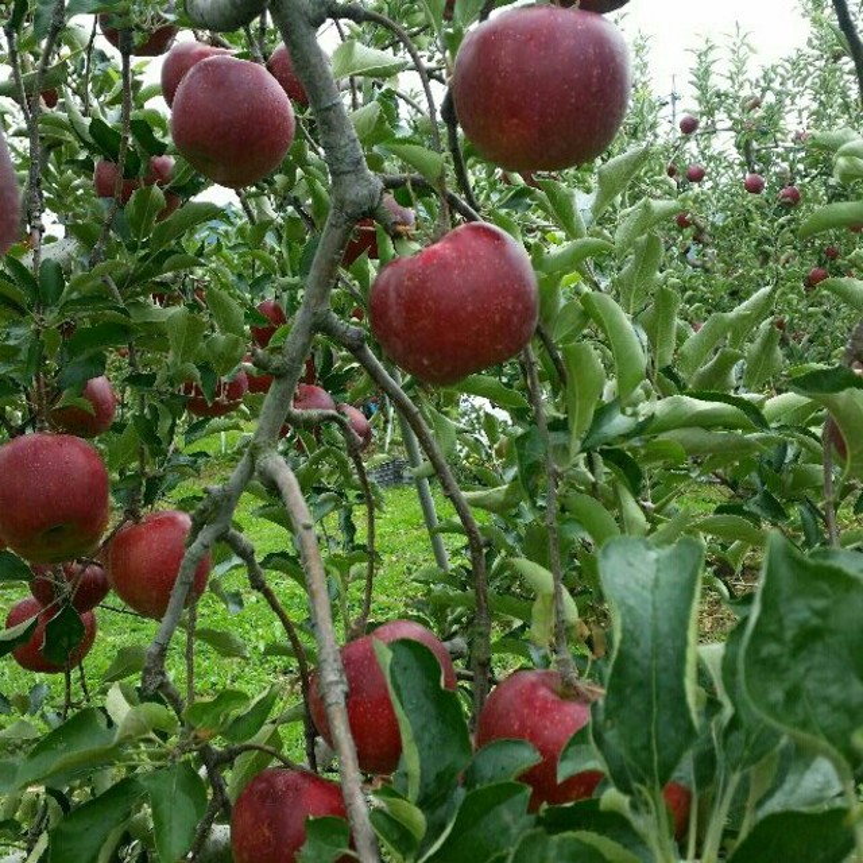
What is the longest dimension of the green leaf seen at column 649, row 658?
(A) 4.4 cm
(B) 8.5 cm
B
How far back from the lens is the green leaf seen at column 649, row 658?
(A) 8.1 cm
(B) 15.6 cm
(C) 30.1 cm
(D) 58.1 cm
D
